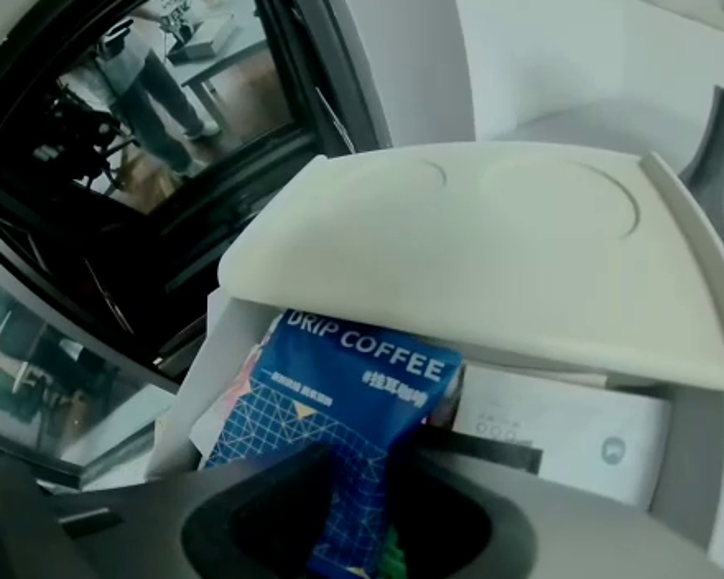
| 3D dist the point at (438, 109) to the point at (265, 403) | 18 inches |
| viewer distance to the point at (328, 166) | 7 inches |
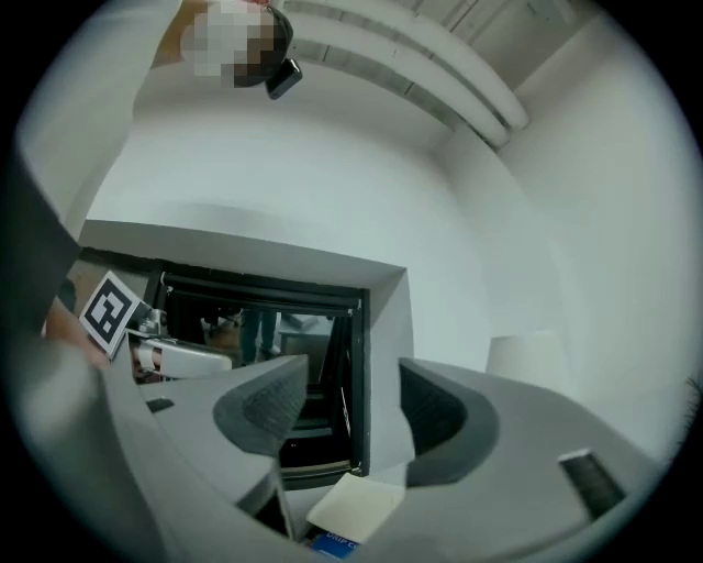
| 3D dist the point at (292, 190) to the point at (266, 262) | 10 inches |
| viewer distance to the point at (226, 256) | 18 inches |
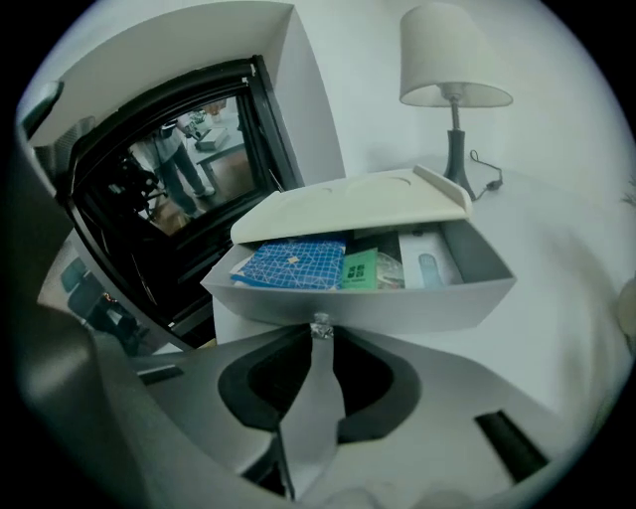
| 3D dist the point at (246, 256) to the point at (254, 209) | 3 inches |
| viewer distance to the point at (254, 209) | 8 inches |
